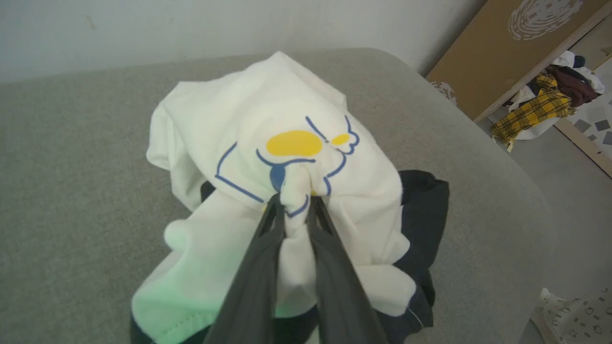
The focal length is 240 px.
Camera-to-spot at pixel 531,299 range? 10.1 inches
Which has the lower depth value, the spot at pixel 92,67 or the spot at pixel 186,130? the spot at pixel 186,130
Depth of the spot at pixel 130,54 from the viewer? 13.9 inches
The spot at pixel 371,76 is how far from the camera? 16.9 inches
